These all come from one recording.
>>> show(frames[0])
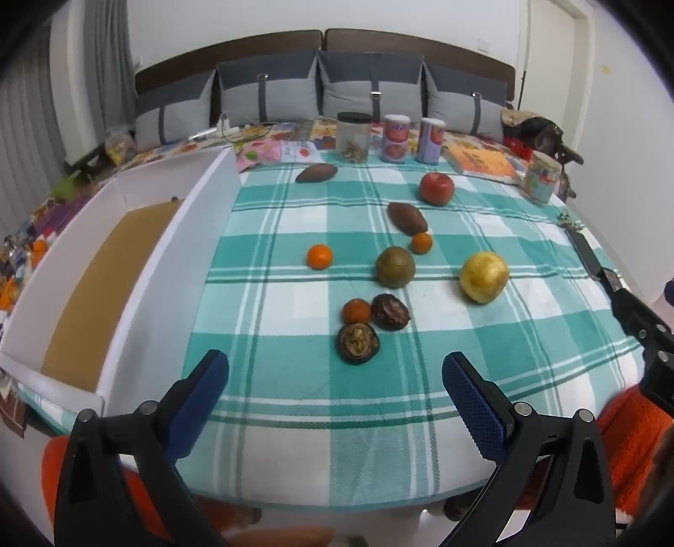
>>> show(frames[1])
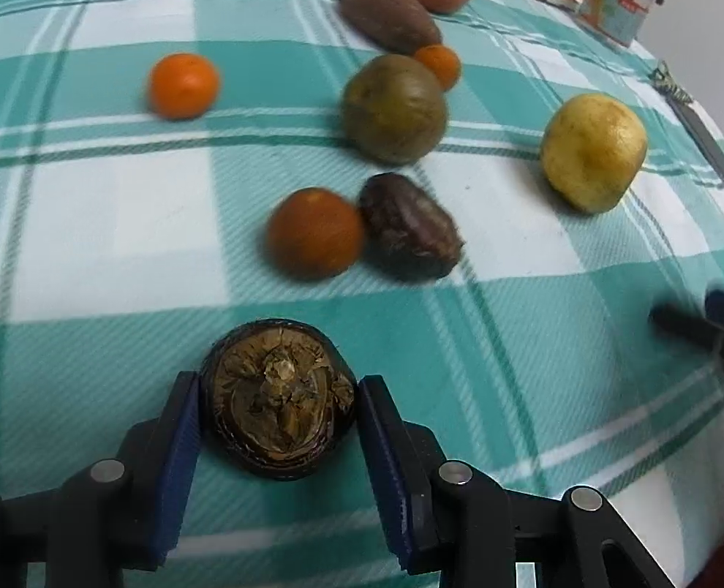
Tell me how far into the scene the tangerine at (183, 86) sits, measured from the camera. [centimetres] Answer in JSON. {"value_cm": 17}
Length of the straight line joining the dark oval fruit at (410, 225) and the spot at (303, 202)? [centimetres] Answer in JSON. {"value_cm": 4}
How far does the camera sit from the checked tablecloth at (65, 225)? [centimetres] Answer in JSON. {"value_cm": 14}
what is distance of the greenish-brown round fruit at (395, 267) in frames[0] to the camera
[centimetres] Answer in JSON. {"value_cm": 29}
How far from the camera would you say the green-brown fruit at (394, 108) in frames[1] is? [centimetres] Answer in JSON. {"value_cm": 17}
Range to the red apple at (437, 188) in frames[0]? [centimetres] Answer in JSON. {"value_cm": 42}
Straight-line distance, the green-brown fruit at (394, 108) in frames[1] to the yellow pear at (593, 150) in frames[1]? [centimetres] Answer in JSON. {"value_cm": 10}
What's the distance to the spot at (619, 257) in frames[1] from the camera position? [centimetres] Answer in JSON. {"value_cm": 22}
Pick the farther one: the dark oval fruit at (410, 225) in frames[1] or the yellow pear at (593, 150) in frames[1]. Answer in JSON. {"value": "yellow pear"}
